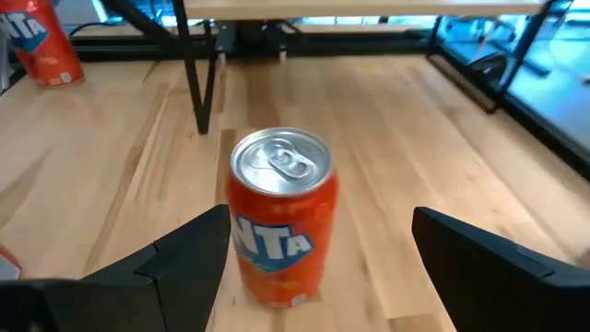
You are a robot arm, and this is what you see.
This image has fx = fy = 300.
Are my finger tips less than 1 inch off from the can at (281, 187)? no
